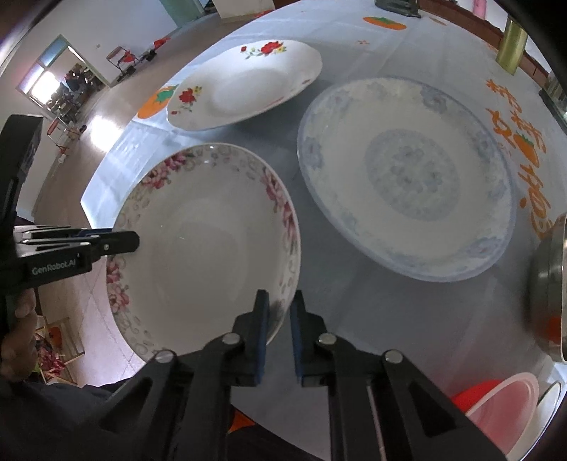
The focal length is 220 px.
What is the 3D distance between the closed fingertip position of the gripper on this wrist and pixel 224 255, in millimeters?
54

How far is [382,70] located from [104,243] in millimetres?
332

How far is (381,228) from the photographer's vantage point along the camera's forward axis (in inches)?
4.85

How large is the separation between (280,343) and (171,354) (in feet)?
0.272

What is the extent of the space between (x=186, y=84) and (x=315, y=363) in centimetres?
30.9

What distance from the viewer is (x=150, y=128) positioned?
0.237 m

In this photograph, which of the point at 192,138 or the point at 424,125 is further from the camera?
the point at 192,138

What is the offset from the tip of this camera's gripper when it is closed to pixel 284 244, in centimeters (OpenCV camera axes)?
(0.3, -3.6, 0.2)

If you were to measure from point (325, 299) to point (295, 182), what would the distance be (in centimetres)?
8.7

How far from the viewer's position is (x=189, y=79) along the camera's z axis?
0.205 metres

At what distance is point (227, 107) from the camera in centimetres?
20.3

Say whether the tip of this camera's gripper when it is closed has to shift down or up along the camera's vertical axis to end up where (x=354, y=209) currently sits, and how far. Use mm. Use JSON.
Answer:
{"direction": "up", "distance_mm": 58}

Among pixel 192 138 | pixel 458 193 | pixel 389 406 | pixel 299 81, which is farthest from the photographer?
pixel 192 138

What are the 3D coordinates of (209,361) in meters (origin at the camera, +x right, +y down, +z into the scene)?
(-0.023, 0.040, 0.064)

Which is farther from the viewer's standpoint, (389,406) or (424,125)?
(424,125)

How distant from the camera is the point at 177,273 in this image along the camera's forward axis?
161mm

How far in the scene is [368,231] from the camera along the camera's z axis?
122 millimetres

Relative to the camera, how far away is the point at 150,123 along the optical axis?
9.52 inches

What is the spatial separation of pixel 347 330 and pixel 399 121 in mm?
166

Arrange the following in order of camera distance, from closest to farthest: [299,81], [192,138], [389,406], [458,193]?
[389,406]
[458,193]
[299,81]
[192,138]

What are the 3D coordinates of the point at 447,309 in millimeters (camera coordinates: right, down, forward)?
(117, 46, 110)

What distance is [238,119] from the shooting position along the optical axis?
15.9 centimetres

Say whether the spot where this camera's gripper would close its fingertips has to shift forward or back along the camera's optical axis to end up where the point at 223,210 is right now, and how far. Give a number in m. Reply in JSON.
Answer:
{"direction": "forward", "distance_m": 0.033}

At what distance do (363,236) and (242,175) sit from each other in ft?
0.313

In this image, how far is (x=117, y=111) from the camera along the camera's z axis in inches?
83.23

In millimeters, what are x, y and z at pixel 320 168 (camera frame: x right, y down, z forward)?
(29, -49, 134)
